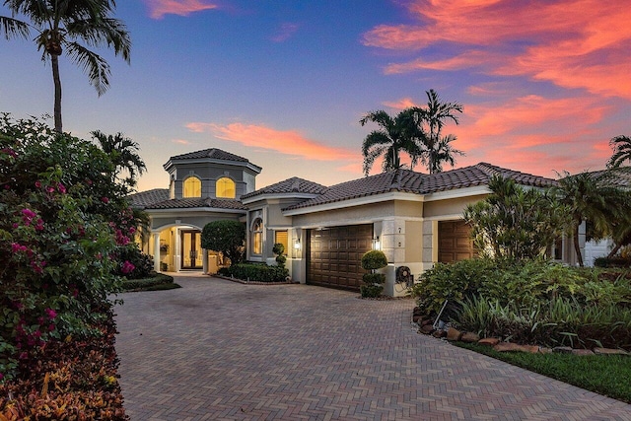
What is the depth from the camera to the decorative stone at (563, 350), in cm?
646.1
